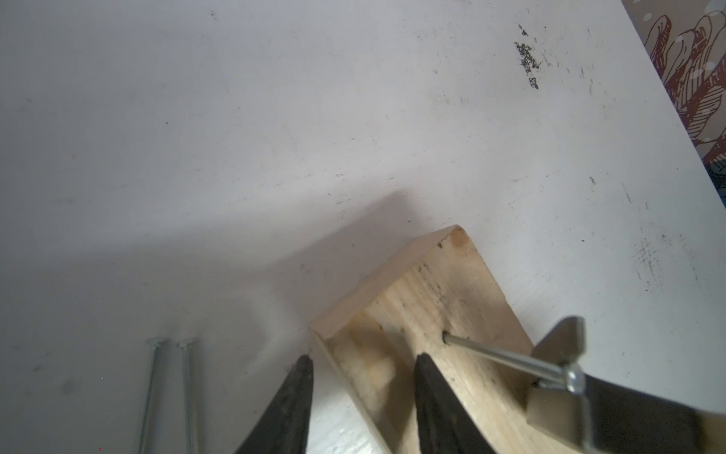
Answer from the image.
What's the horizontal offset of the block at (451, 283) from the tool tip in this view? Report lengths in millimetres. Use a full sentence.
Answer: The side-to-side move that centers the gripper on the block at (451, 283) is 39 millimetres to the right.
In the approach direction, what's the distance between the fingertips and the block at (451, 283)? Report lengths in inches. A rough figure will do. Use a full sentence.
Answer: The gripper's remaining advance to be level with the block at (451, 283) is 1 inch.
